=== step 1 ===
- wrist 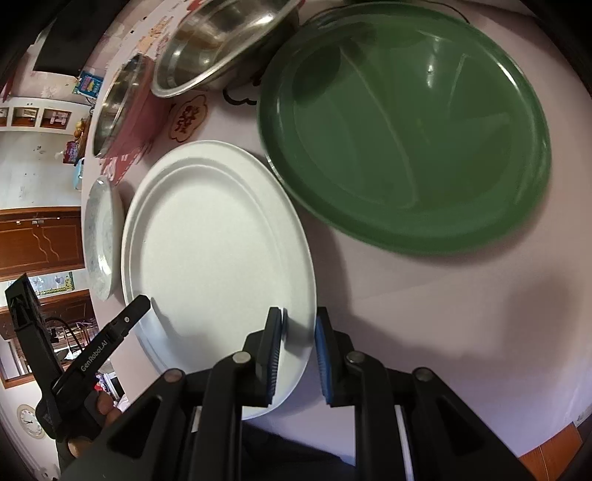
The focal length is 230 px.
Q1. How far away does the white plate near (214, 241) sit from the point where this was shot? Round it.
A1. 0.15 m

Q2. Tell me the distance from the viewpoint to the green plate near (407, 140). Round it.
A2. 0.10 m

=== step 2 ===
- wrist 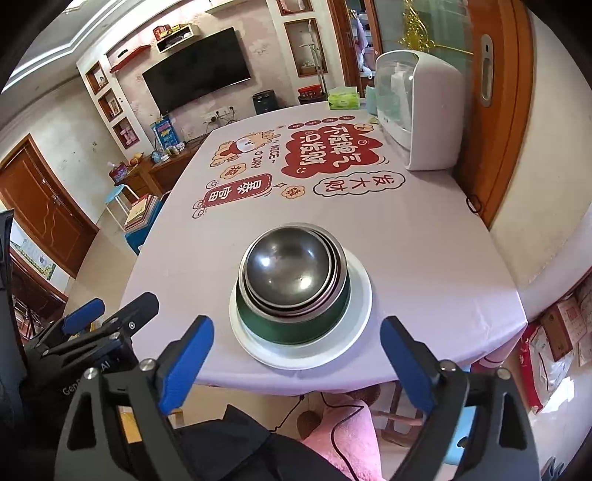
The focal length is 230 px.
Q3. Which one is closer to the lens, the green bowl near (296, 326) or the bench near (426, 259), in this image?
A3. the green bowl

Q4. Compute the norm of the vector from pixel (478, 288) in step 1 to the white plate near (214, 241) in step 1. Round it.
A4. 0.17 m

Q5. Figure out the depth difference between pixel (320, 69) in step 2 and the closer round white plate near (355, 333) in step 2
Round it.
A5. 1.28 m

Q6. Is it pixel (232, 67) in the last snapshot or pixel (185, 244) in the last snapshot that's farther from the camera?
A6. pixel (232, 67) in the last snapshot

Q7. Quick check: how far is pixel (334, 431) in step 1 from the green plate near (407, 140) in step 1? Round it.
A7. 0.21 m

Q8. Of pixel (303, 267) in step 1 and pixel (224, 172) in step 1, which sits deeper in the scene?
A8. pixel (224, 172) in step 1

